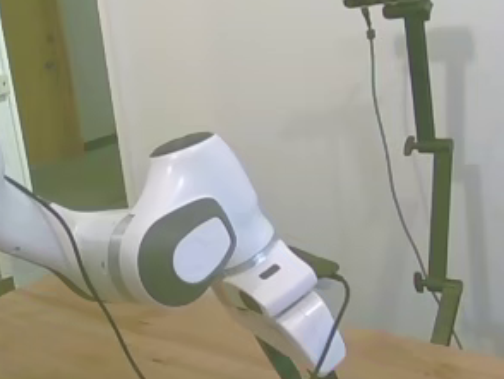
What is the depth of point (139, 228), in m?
0.60
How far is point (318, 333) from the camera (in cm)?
64.0
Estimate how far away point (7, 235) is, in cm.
62.2
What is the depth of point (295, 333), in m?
0.64
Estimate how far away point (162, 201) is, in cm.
62.0
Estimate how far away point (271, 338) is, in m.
0.72
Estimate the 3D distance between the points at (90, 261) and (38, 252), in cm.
5.0
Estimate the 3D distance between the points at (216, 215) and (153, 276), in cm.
8.4
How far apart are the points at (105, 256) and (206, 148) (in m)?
0.14
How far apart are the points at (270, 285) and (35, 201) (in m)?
0.24
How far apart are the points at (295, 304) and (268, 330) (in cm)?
8.1
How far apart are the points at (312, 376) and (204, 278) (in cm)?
18.4
